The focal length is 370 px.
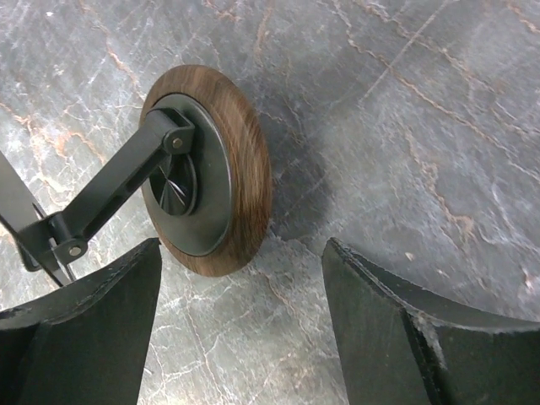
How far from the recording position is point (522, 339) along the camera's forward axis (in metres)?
0.046

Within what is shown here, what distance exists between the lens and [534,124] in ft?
0.442

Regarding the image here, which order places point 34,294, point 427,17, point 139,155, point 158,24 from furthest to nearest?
1. point 34,294
2. point 158,24
3. point 427,17
4. point 139,155

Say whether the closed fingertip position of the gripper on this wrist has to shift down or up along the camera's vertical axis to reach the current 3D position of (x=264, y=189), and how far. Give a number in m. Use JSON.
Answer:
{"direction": "up", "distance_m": 0.022}

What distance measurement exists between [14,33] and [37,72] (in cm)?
5.3

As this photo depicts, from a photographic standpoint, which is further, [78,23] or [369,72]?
[78,23]

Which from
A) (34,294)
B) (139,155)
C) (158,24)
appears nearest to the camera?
(139,155)

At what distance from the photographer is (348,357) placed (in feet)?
0.371

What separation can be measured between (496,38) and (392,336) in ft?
0.407

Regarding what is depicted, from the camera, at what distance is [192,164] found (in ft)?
0.465

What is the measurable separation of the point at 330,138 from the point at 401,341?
0.343ft

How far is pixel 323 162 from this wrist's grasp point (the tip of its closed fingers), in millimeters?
52

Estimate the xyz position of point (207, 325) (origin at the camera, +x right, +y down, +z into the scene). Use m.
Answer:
(-0.031, 0.061, 0.179)

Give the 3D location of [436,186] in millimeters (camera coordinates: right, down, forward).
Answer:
(64, -6, 145)

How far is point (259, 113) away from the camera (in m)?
0.180

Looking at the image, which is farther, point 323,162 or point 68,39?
point 68,39

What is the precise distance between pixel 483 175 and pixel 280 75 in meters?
0.097

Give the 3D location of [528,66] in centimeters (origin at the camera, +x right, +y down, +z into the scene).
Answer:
(9.3, -4.9, 13.7)

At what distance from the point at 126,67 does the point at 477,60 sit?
187mm

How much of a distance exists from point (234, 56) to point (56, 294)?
146mm

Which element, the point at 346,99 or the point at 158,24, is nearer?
the point at 346,99

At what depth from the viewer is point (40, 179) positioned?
0.244 meters

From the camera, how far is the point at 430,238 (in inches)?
5.67

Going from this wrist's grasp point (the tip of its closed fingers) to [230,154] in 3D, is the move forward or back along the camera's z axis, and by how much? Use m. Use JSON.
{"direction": "back", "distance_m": 0.018}

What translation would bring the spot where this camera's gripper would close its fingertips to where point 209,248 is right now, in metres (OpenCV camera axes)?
(-0.013, 0.002, -0.001)

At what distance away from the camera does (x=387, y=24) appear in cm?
15.9

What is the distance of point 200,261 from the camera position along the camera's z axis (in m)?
0.167
